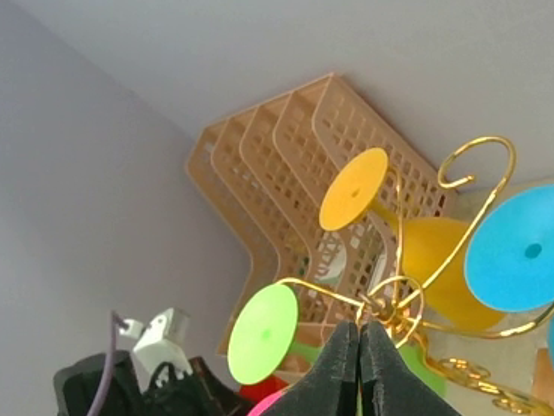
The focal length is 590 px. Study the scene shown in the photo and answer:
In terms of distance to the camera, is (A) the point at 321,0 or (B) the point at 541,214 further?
(A) the point at 321,0

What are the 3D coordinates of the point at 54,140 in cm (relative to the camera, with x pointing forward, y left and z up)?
(92.1, 31.7, 9.4)

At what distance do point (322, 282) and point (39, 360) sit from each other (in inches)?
16.34

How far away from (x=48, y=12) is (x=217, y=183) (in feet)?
1.086

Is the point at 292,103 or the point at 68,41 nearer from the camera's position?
the point at 292,103

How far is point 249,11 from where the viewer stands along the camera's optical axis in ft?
2.380

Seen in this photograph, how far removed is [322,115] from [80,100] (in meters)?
0.413

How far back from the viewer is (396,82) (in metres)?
0.721

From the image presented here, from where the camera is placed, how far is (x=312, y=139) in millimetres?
818

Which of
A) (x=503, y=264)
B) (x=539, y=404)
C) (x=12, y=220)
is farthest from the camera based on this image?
(x=12, y=220)

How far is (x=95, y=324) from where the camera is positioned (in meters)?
0.918

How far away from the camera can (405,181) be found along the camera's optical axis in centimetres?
80.1

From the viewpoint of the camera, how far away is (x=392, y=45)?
67.4 cm

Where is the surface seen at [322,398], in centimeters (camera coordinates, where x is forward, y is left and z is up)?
(9.1, -0.7, -3.0)

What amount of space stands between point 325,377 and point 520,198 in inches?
9.59

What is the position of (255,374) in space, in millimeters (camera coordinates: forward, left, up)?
(406, 15, -115)

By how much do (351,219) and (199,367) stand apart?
305 millimetres

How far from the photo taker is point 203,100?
93.8cm

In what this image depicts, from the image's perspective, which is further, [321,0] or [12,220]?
[12,220]

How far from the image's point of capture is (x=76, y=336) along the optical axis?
0.900 metres

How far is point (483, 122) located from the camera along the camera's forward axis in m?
0.715

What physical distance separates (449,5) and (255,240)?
54.4 centimetres

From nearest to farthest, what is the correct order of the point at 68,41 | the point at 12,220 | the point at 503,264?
the point at 503,264
the point at 12,220
the point at 68,41
